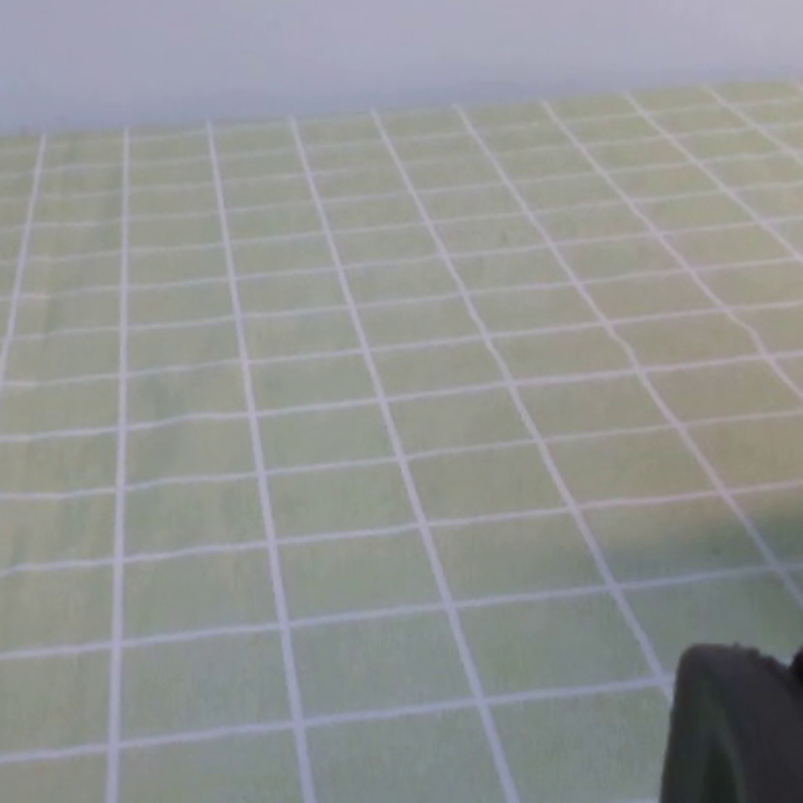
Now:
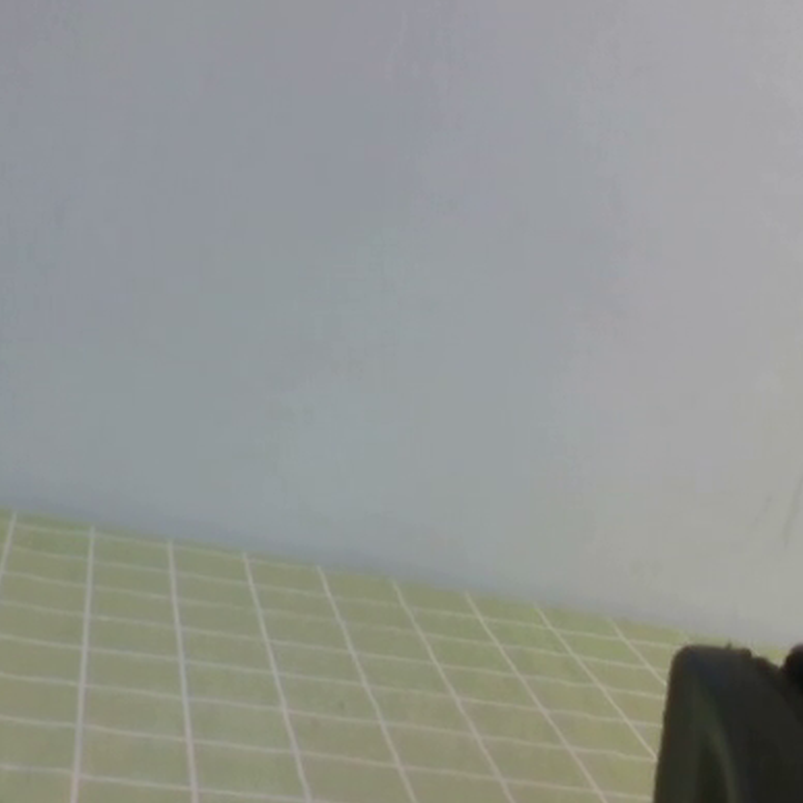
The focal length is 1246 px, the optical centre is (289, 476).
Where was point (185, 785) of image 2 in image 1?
[355, 348]
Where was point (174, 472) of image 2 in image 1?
[277, 39]
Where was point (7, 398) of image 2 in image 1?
[81, 2]
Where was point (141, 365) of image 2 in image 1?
out of view
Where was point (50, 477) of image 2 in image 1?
[151, 79]
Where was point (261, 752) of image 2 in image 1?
[428, 301]
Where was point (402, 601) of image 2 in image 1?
[553, 117]
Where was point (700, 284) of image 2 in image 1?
out of view
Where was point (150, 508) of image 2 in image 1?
[262, 86]
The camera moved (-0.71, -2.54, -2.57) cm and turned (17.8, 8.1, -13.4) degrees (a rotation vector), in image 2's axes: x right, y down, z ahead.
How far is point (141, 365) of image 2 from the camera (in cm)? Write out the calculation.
In image 1: out of view, so can't triangulate
Depth ≈ 75.9 cm
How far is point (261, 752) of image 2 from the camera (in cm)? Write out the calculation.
In image 1: (428, 301)
Lens distortion: small
Corrected for the turn = (428, 301) rotated by (-17.8, -8.1, 13.4) degrees = (243, 705)
Shift in y = 705 − 752 = -47 px
Pixels from centre = 705 − 476 = 229 px
Depth = (focal length × move down − pixels from centre × move ahead) ÷ shift = (1246 × (-2.54) − 229 × (-2.57)) ÷ (-47) = (-3164.84 − (-588.53)) ÷ (-47) = -2576.31 ÷ (-47) = 54.8 cm
